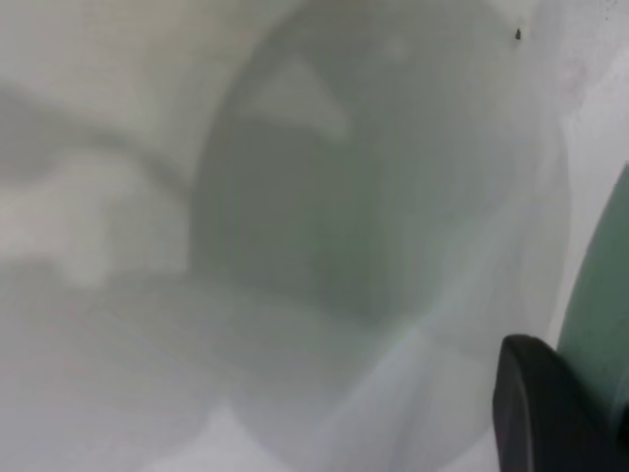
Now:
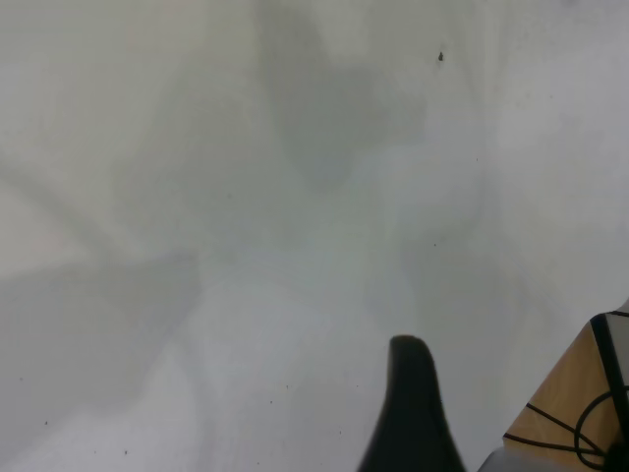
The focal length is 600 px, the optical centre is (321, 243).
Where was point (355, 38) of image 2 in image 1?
[412, 15]
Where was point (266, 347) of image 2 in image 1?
[304, 425]
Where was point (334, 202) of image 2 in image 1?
[387, 230]
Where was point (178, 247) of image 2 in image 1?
[185, 311]
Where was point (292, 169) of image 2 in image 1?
[333, 193]
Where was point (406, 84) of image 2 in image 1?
[475, 71]
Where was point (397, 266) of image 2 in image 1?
[463, 303]
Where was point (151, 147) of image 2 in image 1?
[145, 180]
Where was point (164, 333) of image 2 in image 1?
[170, 427]
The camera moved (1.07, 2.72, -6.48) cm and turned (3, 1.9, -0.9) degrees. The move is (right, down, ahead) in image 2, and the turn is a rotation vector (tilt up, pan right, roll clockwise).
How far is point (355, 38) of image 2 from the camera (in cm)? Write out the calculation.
Match in image 1: (412, 15)
Lens distortion: small
With the camera's turn undone = (412, 15) rotated by (-3, -1.9, 0.9) degrees = (394, 52)
Disparity in x = 394 - 355 = 39 px
Pixels from centre = 394 - 321 = 73 px
Depth = (focal length * move right - pixels from centre * move ahead) / disparity = (600 * 1.07 - 73 * (-6.48)) / 39 = (642 - (-473.04)) / 39 = 1115.04 / 39 = 28.6 cm
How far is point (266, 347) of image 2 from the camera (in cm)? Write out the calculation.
Match in image 1: (304, 425)
Lens distortion: small
With the camera's turn undone = (304, 425) rotated by (-3, -1.9, 0.9) degrees = (280, 460)
Disparity in y = 460 - 347 = 113 px
Pixels from centre = 460 - 243 = 217 px
Depth = (focal length * move down - pixels from centre * move ahead) / disparity = (600 * 2.72 - 217 * (-6.48)) / 113 = (1632 - (-1406.16)) / 113 = 3038.16 / 113 = 26.9 cm
